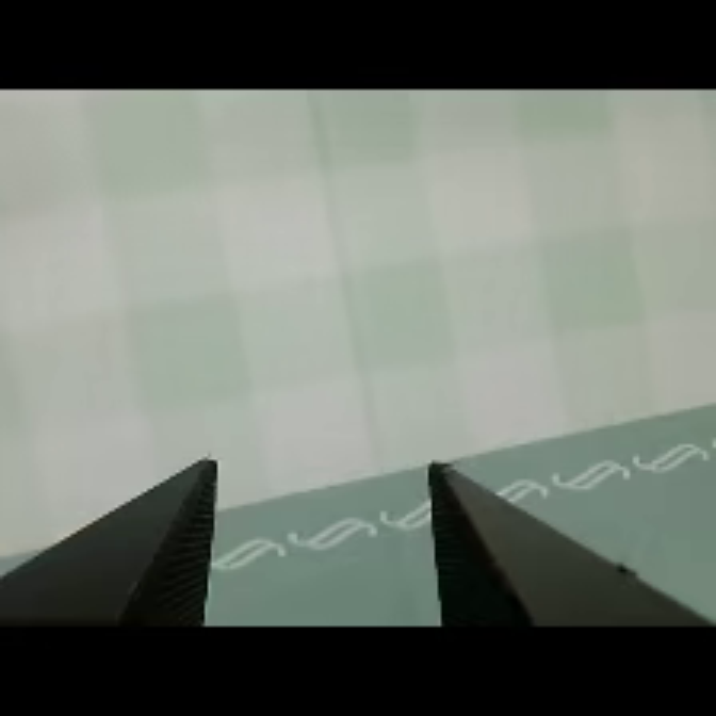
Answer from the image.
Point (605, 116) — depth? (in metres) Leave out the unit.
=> 0.31
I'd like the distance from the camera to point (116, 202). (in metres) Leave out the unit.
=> 0.28
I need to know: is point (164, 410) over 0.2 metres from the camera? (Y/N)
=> Y
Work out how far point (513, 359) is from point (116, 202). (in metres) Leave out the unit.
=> 0.16
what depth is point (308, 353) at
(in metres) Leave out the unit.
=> 0.29
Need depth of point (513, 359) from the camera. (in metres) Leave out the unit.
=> 0.31
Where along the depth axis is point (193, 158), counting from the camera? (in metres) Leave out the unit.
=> 0.28
